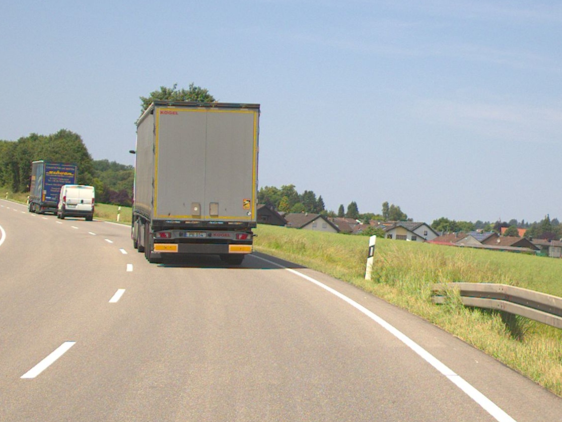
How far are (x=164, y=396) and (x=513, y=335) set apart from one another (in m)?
6.78

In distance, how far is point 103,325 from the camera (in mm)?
21863

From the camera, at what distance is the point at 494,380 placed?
611 inches

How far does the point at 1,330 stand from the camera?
20.9 m

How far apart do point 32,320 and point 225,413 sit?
10.1 meters

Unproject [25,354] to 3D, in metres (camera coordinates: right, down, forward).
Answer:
(-2.63, 1.47, 17.85)

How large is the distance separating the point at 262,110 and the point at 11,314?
57.4 ft

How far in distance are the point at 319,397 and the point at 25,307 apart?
11.8 metres

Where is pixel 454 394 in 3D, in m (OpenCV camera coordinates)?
(1.44, 1.51, 14.31)

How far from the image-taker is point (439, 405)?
44.5 feet

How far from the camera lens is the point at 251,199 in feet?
134

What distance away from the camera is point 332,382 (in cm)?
1528

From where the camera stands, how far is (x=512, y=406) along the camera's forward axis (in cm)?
1344

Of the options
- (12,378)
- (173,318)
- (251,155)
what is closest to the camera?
(12,378)

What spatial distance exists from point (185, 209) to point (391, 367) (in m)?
24.3

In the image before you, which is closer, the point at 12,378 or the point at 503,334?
the point at 12,378

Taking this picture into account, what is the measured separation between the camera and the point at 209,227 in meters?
44.2

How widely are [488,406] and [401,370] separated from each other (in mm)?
3013

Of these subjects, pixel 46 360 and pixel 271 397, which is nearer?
pixel 271 397

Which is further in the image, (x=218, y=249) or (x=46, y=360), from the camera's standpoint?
(x=218, y=249)

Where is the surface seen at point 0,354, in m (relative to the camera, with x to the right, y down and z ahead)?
(-2.86, 1.45, 17.67)

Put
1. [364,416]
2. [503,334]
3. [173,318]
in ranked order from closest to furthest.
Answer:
[364,416], [503,334], [173,318]

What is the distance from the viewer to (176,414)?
42.0 feet
